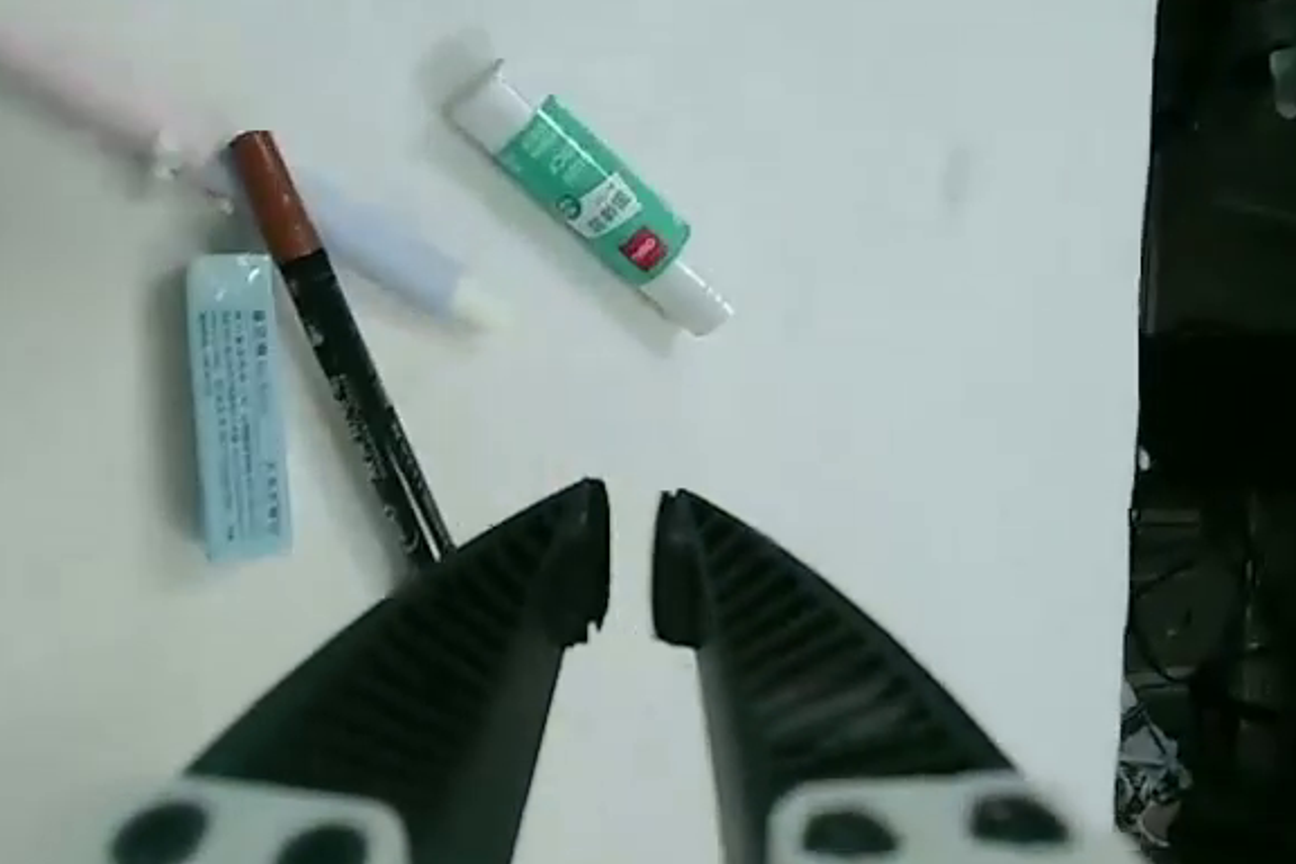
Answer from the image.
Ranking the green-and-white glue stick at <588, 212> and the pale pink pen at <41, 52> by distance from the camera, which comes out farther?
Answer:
the green-and-white glue stick
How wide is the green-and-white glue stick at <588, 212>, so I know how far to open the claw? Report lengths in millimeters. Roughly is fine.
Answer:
22 millimetres
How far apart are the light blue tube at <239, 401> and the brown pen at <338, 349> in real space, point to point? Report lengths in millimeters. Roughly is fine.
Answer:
23 millimetres
